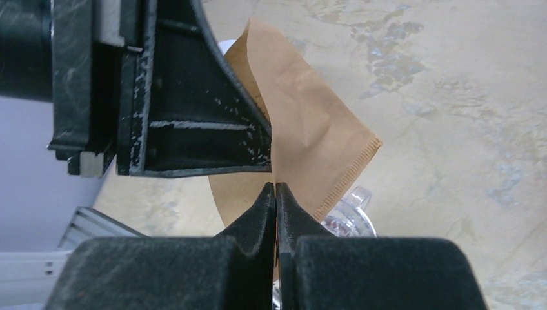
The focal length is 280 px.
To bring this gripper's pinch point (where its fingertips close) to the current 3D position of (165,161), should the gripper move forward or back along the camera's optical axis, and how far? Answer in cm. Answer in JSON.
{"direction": "back", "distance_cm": 2.4}

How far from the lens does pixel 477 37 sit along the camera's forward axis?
1.472ft

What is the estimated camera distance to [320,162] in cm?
16.6

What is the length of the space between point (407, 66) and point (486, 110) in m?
0.139

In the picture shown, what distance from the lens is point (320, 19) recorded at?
1.908 ft

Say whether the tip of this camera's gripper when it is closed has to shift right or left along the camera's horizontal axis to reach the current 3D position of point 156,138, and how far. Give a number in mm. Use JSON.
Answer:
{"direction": "left", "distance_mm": 51}

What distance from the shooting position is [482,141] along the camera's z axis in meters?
0.399

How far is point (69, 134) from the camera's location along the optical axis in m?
0.093

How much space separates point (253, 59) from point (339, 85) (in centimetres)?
41.0

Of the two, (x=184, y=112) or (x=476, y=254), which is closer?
(x=184, y=112)

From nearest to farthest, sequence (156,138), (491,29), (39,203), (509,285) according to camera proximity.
(156,138) < (509,285) < (491,29) < (39,203)

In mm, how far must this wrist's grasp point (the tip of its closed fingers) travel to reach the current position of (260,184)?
9

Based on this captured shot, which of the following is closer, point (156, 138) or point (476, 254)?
point (156, 138)

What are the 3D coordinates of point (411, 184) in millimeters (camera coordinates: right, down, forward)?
(198, 37, 417)

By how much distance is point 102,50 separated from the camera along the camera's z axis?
0.095 m

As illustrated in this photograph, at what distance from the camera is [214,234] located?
20.20 inches

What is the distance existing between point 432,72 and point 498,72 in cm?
8.9

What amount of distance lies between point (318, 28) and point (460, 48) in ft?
0.862

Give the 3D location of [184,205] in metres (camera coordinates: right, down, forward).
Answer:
(-0.189, 0.091, 0.559)

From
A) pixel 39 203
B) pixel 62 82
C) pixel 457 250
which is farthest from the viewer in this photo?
pixel 39 203

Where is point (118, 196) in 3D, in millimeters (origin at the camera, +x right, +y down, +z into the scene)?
(-366, 84, 635)

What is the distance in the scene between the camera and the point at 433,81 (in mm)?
453

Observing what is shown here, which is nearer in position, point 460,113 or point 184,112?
point 184,112

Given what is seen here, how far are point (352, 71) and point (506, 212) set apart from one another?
320 mm

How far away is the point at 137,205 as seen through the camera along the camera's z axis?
0.606 m

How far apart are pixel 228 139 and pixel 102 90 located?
0.058 m

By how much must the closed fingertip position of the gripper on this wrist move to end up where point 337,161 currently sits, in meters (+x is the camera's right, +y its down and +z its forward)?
(0.037, -0.014, 0.023)
